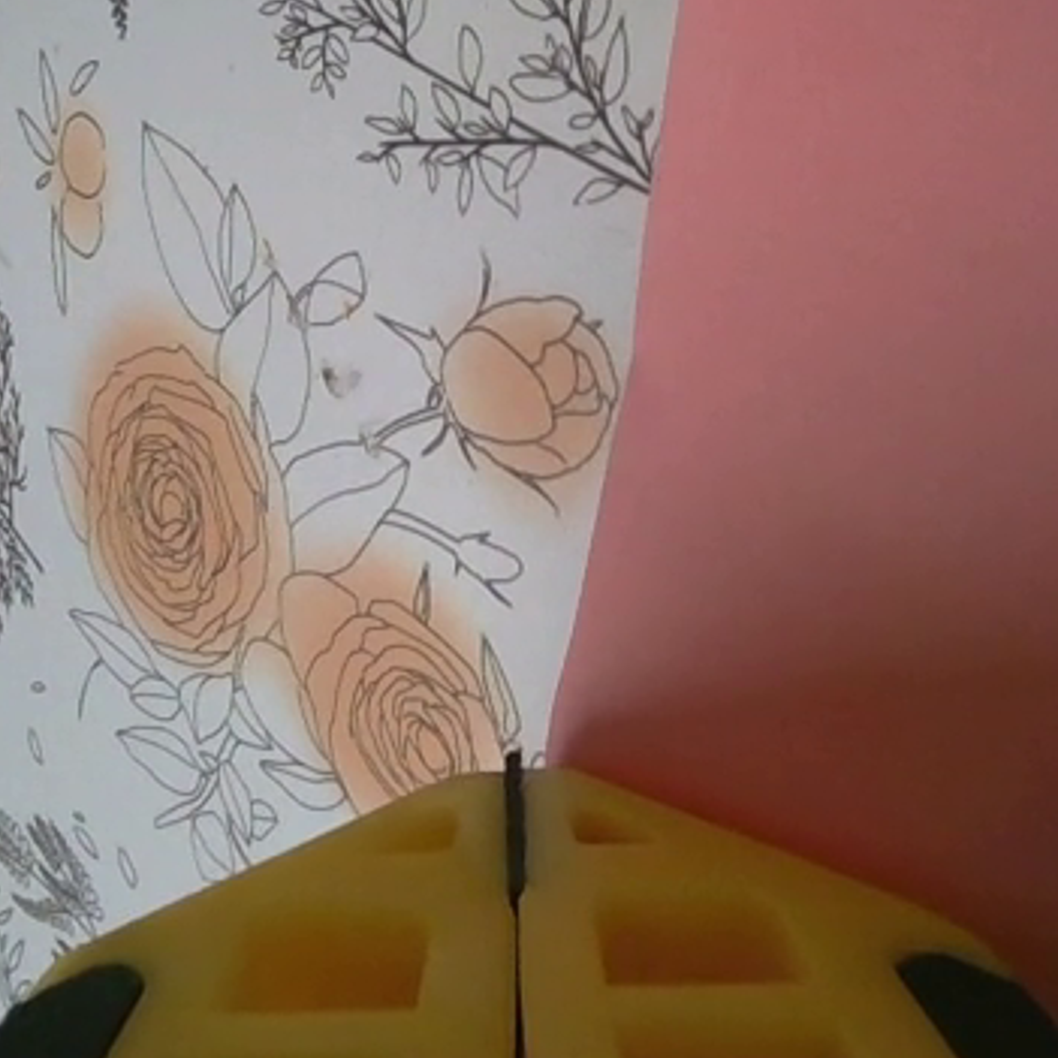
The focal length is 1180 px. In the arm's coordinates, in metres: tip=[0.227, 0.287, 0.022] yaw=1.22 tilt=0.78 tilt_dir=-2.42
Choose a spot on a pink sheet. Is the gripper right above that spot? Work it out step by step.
Pink sheet: pixel (1023, 577)
Where the gripper would land: (597, 774)
Gap right in the image ≈ 0.035 m
Gap up in the image ≈ 0.024 m
Image right, in the arm's axes = (cos(yaw), sin(yaw)) = (cos(1.22), sin(1.22)) = (0.344, 0.939)
Image up, in the arm's axes = (-sin(yaw), cos(yaw)) = (-0.939, 0.344)
Move = gap right × image right + gap up × image up = 0.035 × (0.344, 0.939) + 0.024 × (-0.939, 0.344) = (-0.010, 0.041) m
New position = tip + move = (0.227, 0.287) + (-0.010, 0.041) = (0.217, 0.328) m
Length of the move = √((-0.010)² + 0.041²) = 0.042 m
Lined up (within 0.02 m)? 0.042 ≥ 0.02, so no
